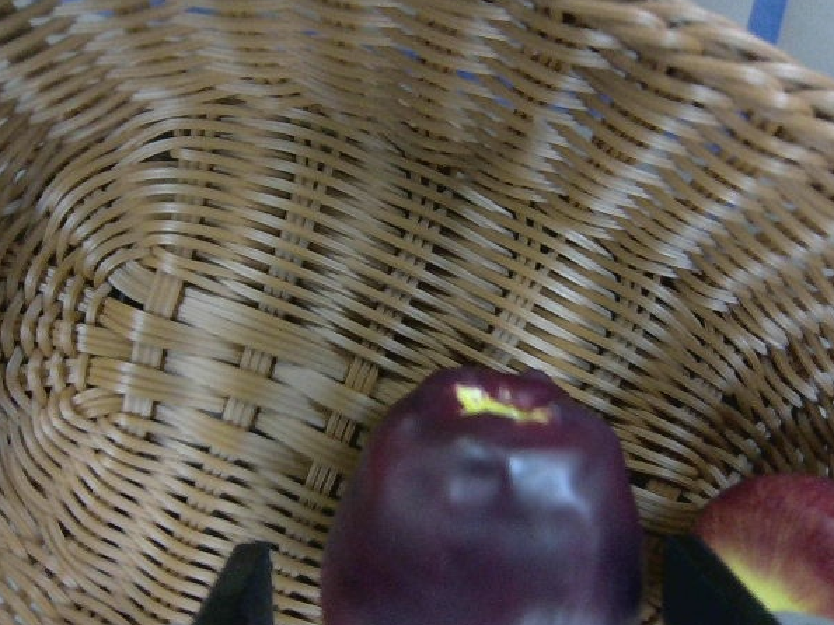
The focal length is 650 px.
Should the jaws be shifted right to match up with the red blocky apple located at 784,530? yep
